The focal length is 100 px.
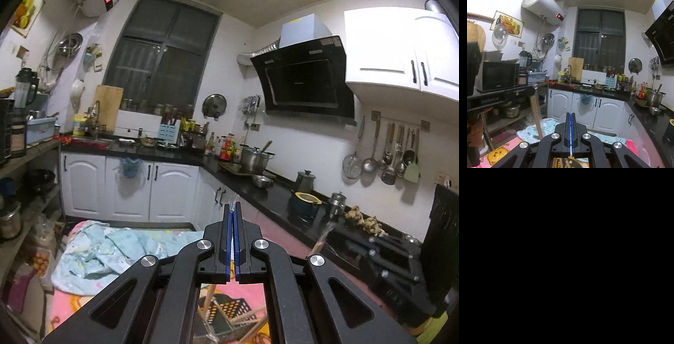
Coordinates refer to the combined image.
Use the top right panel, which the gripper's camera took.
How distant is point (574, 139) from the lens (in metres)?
0.07

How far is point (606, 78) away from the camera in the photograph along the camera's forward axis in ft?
6.22

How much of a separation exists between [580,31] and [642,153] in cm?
243.0

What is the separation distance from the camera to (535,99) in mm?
190

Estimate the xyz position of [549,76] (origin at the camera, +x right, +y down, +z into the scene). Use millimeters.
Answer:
(-414, -147, 1963)

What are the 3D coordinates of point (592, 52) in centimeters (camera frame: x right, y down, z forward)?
(47.9, -70.6, 212.3)

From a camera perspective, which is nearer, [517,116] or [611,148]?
[611,148]

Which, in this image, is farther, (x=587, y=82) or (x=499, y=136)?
(x=587, y=82)

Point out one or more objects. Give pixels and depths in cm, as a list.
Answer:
- wooden chopstick (536, 118): 19.8 cm
- microwave (497, 75): 75.2 cm

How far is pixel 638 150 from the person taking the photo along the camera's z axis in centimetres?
51.2

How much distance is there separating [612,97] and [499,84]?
4.728 ft

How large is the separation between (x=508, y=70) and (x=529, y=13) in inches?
45.80

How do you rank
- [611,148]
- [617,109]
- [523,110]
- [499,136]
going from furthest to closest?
[617,109], [523,110], [499,136], [611,148]

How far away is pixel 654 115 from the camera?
649 millimetres

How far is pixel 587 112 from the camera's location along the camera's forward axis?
1520 millimetres

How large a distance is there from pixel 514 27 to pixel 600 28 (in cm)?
175.4

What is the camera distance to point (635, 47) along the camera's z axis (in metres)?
1.65

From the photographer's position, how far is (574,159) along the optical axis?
11.15 inches
